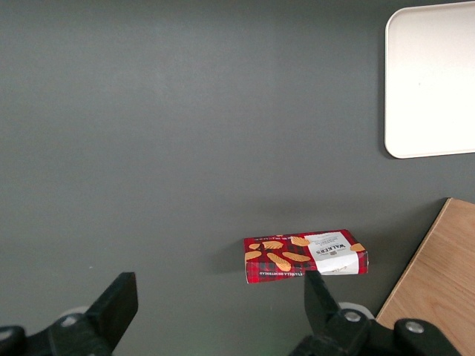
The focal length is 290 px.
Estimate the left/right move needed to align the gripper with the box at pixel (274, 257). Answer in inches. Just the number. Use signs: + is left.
-3.0
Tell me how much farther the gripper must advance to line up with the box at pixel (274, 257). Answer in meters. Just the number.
0.326
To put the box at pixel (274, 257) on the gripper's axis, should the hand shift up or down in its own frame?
down
